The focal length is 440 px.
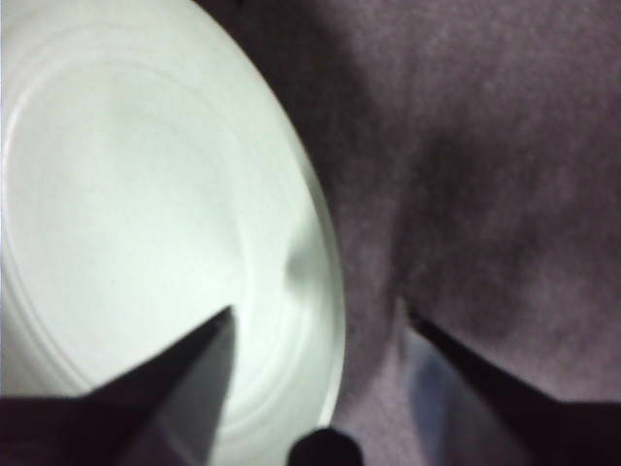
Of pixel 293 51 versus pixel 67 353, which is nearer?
pixel 293 51

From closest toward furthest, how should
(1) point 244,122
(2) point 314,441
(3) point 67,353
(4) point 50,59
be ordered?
1. (2) point 314,441
2. (1) point 244,122
3. (4) point 50,59
4. (3) point 67,353

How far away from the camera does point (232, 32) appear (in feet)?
0.444

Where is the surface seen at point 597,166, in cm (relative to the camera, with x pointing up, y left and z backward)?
(1.6, -6.8, -10.7)

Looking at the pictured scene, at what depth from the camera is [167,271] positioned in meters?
0.168

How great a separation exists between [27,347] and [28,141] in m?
0.098

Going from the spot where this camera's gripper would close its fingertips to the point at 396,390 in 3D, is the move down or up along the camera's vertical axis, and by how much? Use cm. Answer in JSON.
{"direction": "down", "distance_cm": 2.6}

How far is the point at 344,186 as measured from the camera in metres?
0.133

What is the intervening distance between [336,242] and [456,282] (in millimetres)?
38

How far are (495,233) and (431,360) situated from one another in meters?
0.041

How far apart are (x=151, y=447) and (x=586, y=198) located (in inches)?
4.37

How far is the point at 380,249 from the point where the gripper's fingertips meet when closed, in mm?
28

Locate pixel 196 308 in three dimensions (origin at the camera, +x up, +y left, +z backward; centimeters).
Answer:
(-2.9, 4.6, -16.7)

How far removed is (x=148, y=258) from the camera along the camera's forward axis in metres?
0.170

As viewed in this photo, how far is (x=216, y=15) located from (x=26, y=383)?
188 millimetres

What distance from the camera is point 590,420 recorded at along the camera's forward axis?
5.7 cm

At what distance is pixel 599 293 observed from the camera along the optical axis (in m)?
0.113

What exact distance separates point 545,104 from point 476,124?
16 mm

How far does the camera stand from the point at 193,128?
148mm

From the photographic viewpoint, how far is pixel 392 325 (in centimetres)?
13.9

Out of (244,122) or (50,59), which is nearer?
(244,122)

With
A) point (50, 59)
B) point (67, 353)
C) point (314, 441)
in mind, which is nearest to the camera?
point (314, 441)

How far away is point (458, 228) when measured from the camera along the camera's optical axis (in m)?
0.123

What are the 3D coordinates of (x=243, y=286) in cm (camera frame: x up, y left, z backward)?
(-2.0, 2.7, -15.5)

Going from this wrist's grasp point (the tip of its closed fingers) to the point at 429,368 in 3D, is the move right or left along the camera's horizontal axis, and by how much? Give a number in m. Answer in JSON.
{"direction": "right", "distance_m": 0.027}

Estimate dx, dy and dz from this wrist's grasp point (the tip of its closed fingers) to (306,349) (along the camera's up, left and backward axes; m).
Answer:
(-0.013, 0.004, -0.010)

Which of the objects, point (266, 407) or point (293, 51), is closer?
point (293, 51)
